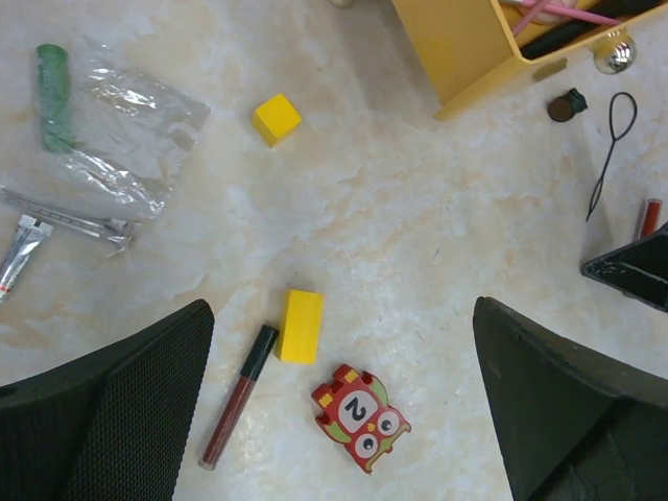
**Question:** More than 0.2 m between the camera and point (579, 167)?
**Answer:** yep

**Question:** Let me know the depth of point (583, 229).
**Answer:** 0.425 m

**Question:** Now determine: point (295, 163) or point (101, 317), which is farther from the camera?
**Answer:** point (295, 163)

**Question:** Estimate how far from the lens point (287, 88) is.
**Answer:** 0.353 m

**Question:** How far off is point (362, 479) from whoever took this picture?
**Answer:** 0.345 m

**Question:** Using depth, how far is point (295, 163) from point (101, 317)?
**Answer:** 0.175 m

